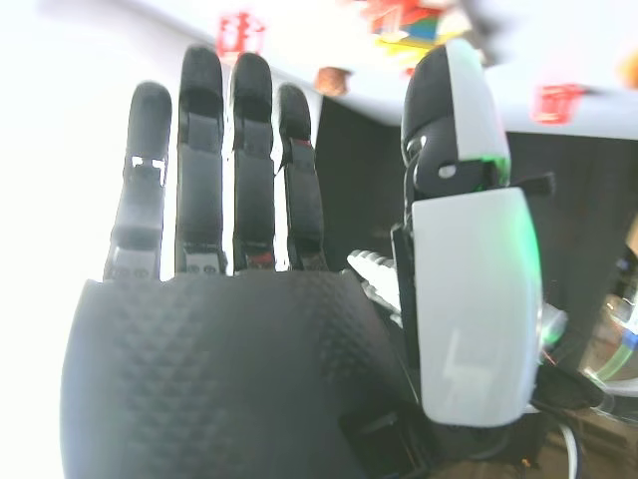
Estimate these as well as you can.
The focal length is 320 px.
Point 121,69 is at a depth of 32 cm.
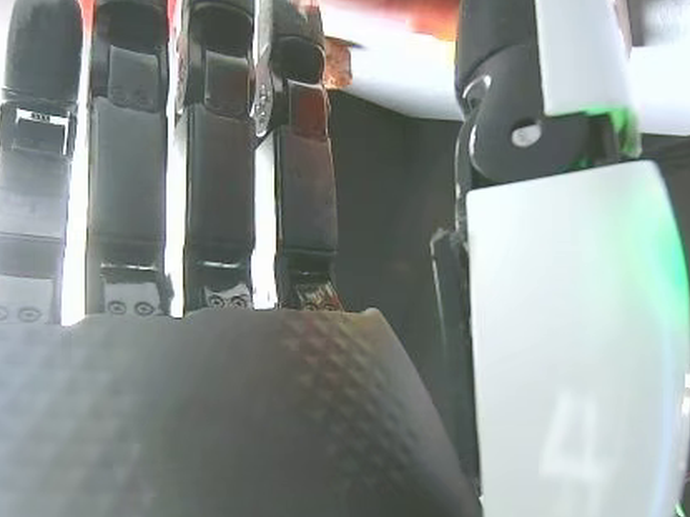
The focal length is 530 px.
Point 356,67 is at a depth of 48 cm.
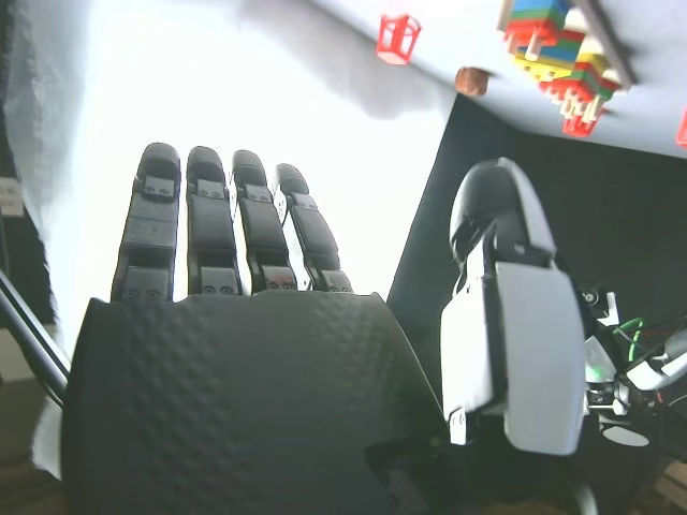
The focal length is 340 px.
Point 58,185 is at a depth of 34 cm.
